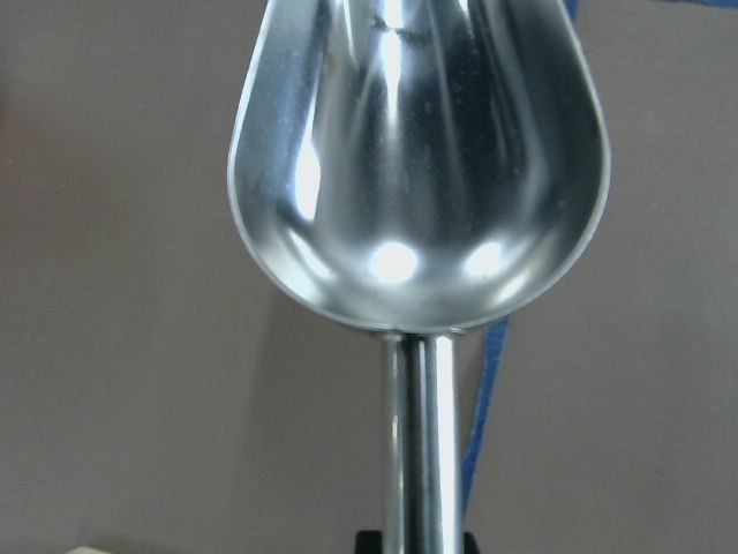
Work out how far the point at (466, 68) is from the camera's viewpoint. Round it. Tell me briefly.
It's 17 cm away.

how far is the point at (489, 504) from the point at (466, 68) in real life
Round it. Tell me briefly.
Around 19 cm.

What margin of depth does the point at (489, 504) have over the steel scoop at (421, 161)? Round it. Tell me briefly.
Close to 8 cm.

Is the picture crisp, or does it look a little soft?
A little soft and grainy

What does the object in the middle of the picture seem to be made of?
Shiny, silvery metal

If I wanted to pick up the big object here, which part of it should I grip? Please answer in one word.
Handle

